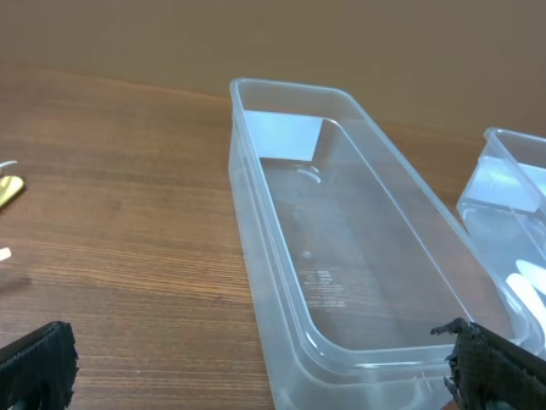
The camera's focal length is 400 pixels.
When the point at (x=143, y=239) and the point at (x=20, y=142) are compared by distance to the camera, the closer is the point at (x=143, y=239).
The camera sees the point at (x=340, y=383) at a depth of 189 millimeters.
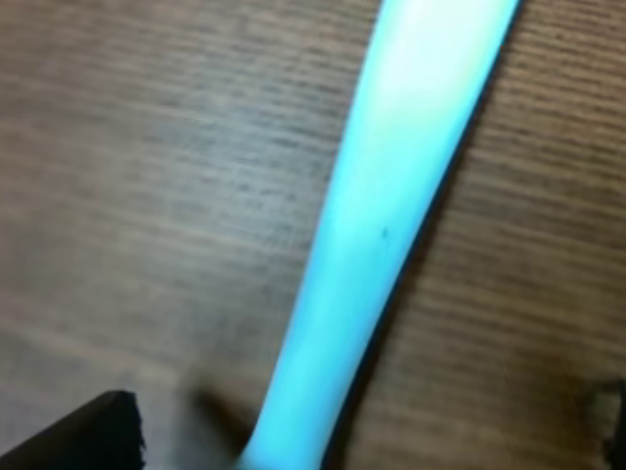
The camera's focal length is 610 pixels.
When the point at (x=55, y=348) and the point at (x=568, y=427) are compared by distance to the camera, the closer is the point at (x=568, y=427).
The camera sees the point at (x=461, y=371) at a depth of 105 millimeters.
